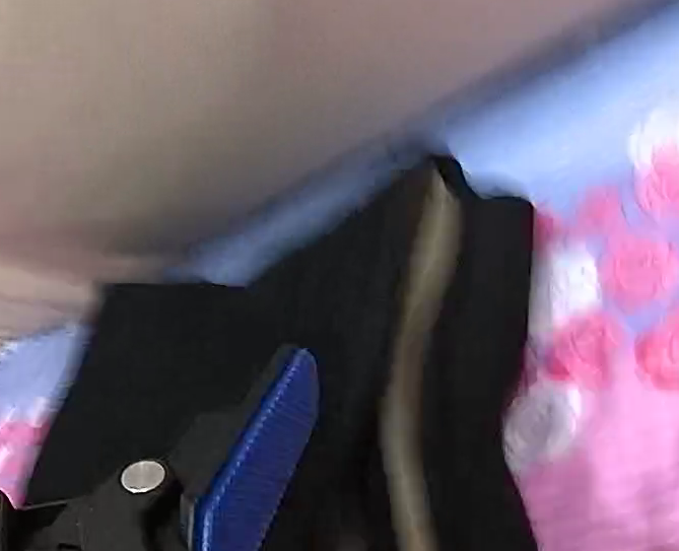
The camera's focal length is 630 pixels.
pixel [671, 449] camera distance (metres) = 0.171
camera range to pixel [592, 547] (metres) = 0.171
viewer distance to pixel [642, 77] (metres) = 0.252
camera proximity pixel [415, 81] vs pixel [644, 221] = pixel [644, 221]
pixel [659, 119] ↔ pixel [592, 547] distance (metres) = 0.179
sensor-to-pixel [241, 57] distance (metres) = 0.222
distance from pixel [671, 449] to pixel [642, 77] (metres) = 0.174
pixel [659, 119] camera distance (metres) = 0.236
